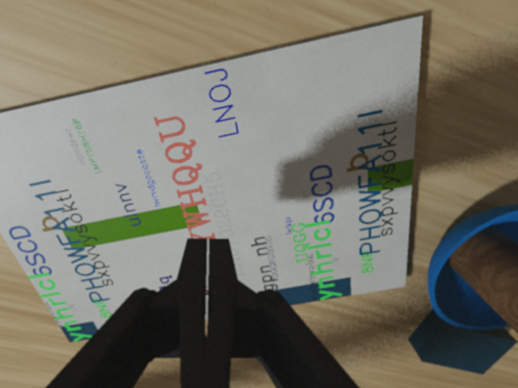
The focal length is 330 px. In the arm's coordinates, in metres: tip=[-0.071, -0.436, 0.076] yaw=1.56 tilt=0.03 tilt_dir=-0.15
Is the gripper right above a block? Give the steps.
Block: pixel (459, 344)
Where the gripper would land: (209, 204)
Error right in the picture ≈ 0.180 m
Error up in the picture ≈ -0.103 m
Picture right, in the arm's axes = (cos(yaw), sin(yaw)) = (cos(1.56), sin(1.56)) = (0.011, 1.000)
Picture up, in the arm's axes = (-sin(yaw), cos(yaw)) = (-1.000, 0.011)
Move = error right × picture right + error up × picture up = 0.180 × (0.011, 1.000) + (-0.103) × (-1.000, 0.011) = (0.105, 0.179) m
New position = tip + move = (-0.071, -0.436) + (0.105, 0.179) = (0.034, -0.257) m
Length of the move = √(0.105² + 0.179²) = 0.208 m
Lined up (within 0.02 m)? 0.208 ≥ 0.02, so no
